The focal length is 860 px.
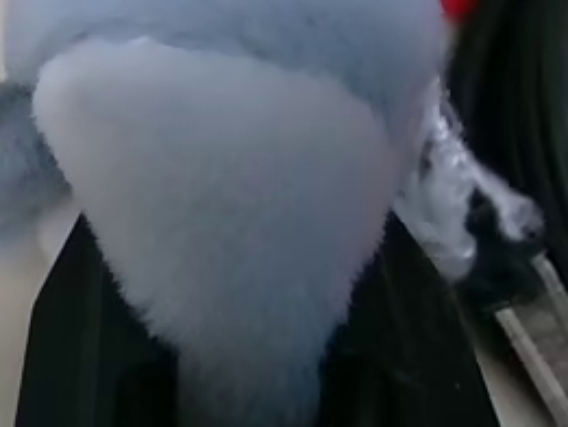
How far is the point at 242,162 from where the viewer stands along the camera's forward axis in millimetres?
86

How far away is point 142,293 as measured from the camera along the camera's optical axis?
8.7 centimetres

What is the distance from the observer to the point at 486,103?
0.151m

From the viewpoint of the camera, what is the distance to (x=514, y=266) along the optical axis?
132 mm

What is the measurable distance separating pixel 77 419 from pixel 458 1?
0.376ft

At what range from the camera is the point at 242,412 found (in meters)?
0.090

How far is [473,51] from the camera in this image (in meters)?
0.155

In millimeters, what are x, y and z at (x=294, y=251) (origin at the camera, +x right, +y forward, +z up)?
(1, 87, -4)

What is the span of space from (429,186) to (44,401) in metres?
0.066

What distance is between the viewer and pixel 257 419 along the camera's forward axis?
0.090 meters

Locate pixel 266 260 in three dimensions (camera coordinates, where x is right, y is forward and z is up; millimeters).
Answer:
(-2, 86, -4)

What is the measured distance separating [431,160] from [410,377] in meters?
0.048

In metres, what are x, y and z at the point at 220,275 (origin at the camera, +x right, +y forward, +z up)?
(-0.006, 0.085, -0.006)

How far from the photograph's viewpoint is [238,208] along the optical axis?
0.279 ft

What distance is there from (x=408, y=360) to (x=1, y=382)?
8.3 cm

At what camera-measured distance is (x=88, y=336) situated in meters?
0.084

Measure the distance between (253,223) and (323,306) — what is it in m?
0.012
